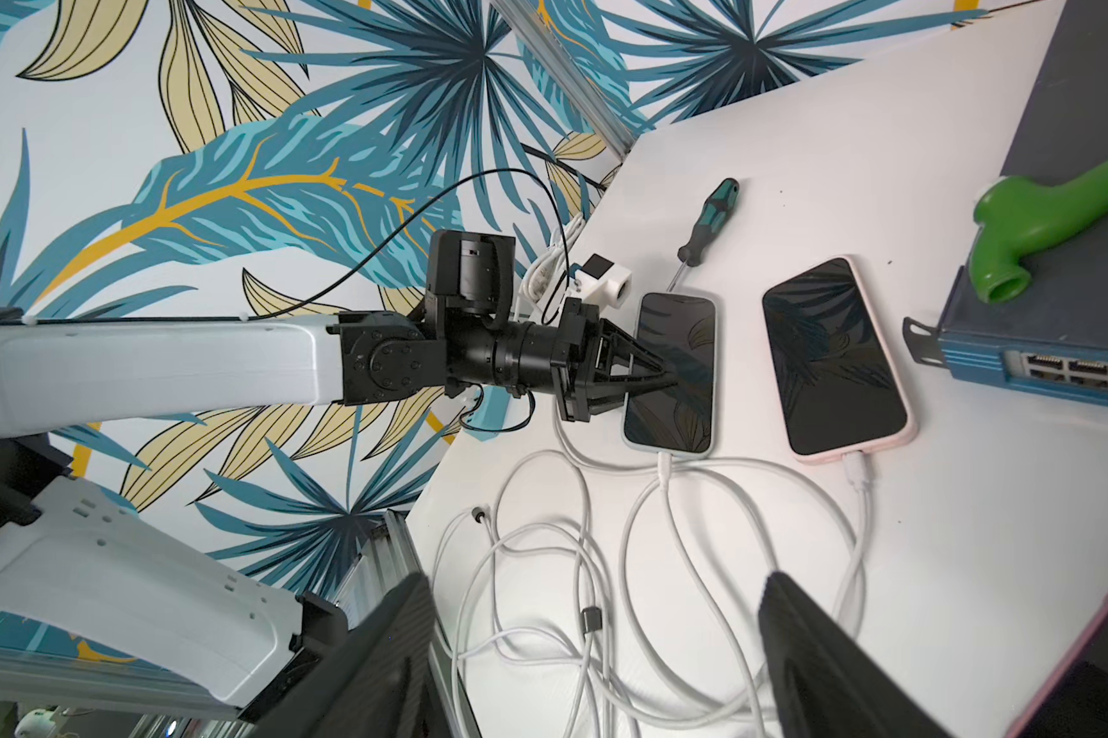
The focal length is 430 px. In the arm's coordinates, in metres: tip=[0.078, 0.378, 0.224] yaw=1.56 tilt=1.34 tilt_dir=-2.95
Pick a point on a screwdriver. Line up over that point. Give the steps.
Screwdriver: at (721, 203)
Spot straight below the gripper: (883, 722)
Gap right in the picture ~ 0.025 m (as if seen from straight overhead; perspective puts the point's pixel left of the landing spot)
Gap up in the picture ~ 0.396 m
Picture right, in the arm's axes = (cos(yaw), sin(yaw)) = (cos(1.56), sin(1.56)) = (0.011, 1.000)
Picture up, in the arm's axes = (-sin(yaw), cos(yaw)) = (-1.000, 0.011)
Move = gap right * picture right + gap up * picture up = 0.025 * (0.011, 1.000) + 0.396 * (-1.000, 0.011) = (-0.396, 0.029) m
Target = tip + move = (0.078, 0.378) + (-0.396, 0.029) = (-0.318, 0.407) m
Length of the move = sqrt((-0.396)**2 + 0.029**2) = 0.397 m
Lined up to begin with (within 0.02 m)? 0.397 >= 0.02, so no
